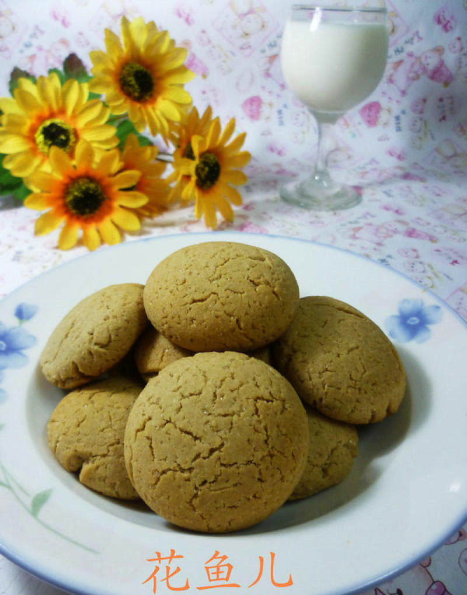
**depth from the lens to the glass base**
Approx. 0.547m

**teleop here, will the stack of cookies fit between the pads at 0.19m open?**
Yes

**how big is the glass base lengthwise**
Approx. 0.055m

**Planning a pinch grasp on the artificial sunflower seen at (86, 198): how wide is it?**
Approx. 0.065m

